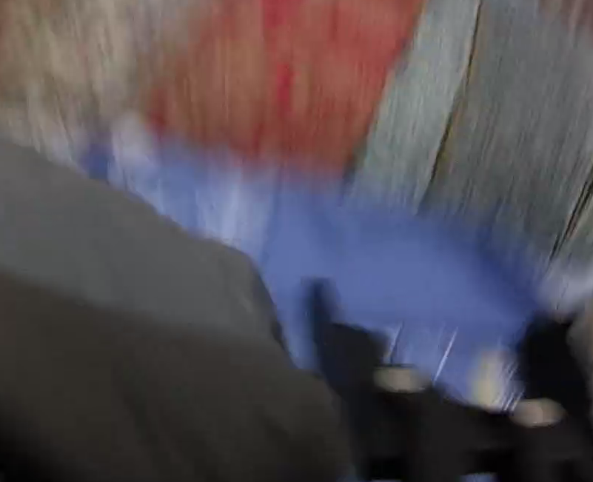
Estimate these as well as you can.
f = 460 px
**Where in the image can you see the blue sheet? If it isn't there, say "skip".**
[377, 250]

